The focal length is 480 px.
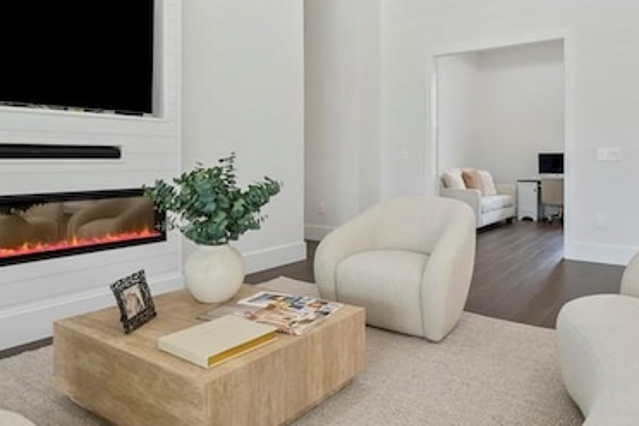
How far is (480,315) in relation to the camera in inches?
124

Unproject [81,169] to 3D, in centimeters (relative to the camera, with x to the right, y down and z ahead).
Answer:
(-145, -27, 286)

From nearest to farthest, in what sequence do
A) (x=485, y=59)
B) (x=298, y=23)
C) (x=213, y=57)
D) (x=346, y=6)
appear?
1. (x=213, y=57)
2. (x=298, y=23)
3. (x=346, y=6)
4. (x=485, y=59)

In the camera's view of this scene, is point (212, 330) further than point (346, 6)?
No

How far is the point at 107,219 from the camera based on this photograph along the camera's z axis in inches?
122

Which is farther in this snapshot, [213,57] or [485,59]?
[485,59]

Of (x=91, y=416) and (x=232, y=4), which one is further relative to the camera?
(x=232, y=4)

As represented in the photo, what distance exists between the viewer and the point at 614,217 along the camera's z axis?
15.1 ft

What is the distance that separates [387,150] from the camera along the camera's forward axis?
601cm

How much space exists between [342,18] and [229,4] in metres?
2.02

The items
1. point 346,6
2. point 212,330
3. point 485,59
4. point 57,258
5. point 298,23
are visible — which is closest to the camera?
point 212,330

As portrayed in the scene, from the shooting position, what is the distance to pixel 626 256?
15.0 ft

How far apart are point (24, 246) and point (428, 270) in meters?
2.26

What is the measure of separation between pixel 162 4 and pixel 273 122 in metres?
1.46

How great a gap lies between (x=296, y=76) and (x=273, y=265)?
182 cm

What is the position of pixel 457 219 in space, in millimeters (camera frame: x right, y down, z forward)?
(801, 23, 2809)

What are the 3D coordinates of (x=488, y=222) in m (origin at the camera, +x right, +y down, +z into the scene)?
(2.40, 0.10, 6.89)

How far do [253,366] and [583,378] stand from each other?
1.09 metres

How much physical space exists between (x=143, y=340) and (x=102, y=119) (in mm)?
1771

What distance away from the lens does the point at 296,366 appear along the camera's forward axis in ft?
5.78

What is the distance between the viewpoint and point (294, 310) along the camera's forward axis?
6.66 ft

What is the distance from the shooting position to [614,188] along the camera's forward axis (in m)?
4.57

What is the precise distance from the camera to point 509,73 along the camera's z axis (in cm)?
874
